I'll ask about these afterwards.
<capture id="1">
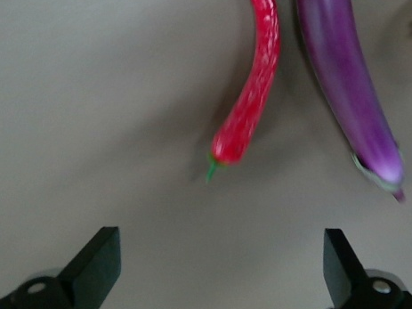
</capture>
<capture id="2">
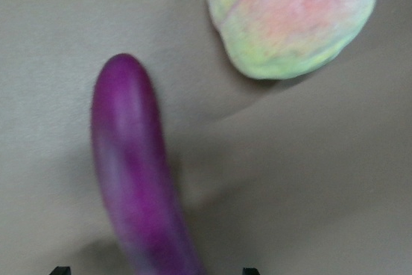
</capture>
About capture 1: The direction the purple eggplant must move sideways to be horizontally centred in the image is left.
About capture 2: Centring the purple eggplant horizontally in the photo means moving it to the right.
